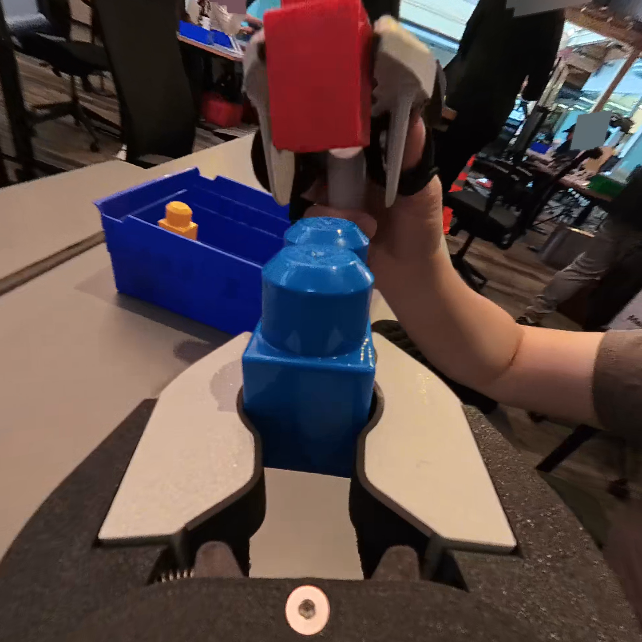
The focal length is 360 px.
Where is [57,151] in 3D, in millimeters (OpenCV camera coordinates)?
(-1747, -1097, 2456)

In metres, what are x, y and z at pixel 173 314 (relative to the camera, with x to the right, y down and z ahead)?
(-0.170, -0.005, 0.412)

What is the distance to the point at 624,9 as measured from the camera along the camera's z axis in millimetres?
4803

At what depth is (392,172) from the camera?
173 millimetres

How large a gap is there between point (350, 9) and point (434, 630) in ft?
0.504

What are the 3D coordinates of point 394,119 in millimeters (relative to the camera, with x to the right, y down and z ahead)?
(30, -83, 162)

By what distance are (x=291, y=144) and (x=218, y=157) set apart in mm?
1043

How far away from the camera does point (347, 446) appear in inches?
3.63

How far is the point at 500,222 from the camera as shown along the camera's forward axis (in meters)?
2.181

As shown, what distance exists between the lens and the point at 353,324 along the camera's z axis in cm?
8.2

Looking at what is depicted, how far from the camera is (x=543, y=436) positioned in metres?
1.640

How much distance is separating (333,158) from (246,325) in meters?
0.216

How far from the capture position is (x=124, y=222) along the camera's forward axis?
353 mm

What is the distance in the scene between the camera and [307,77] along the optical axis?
12.7 centimetres

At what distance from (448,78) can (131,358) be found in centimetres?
212.1

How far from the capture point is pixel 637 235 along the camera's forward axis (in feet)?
5.791

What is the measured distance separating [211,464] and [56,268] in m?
0.452
